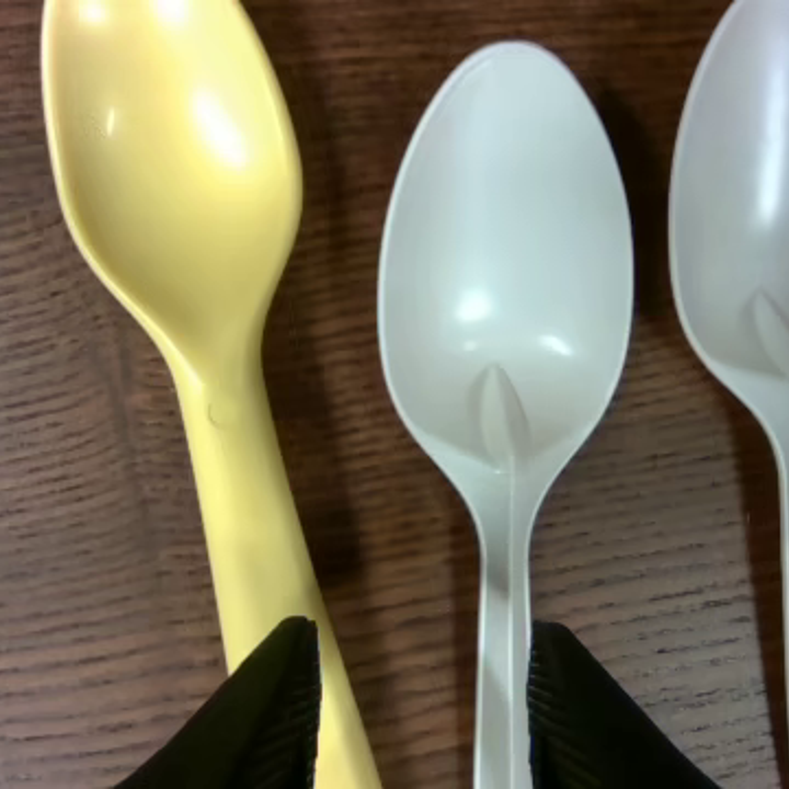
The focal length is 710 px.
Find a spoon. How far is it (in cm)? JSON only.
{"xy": [505, 244], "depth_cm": 10.1}
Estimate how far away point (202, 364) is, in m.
0.10
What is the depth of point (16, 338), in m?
0.11
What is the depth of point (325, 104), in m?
0.11
